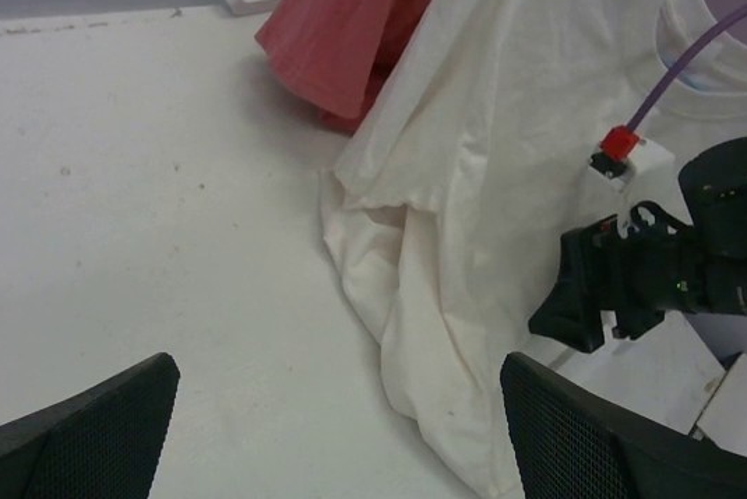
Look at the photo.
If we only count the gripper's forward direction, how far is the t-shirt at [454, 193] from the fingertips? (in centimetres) ~29.0 cm
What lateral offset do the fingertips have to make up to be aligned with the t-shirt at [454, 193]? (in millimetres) Right by 88 mm
